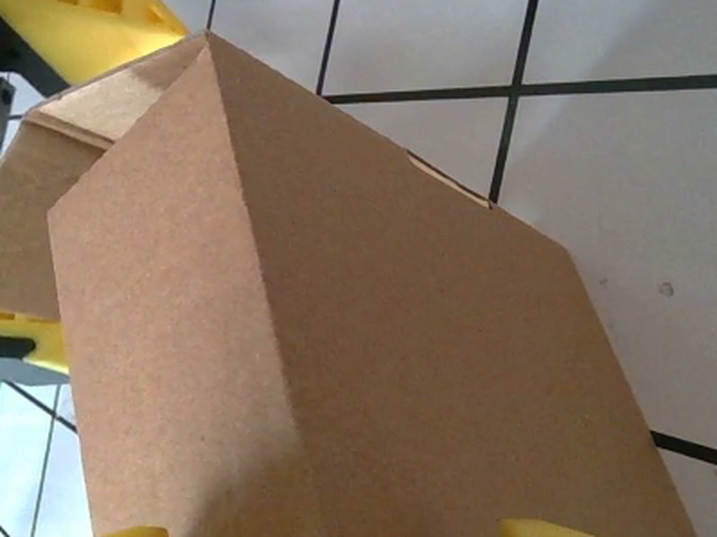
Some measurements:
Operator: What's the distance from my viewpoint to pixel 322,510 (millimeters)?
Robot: 78 mm.
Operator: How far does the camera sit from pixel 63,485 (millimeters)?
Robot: 427 mm.
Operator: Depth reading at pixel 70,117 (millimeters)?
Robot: 135 mm.
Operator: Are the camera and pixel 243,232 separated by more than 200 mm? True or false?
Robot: False.
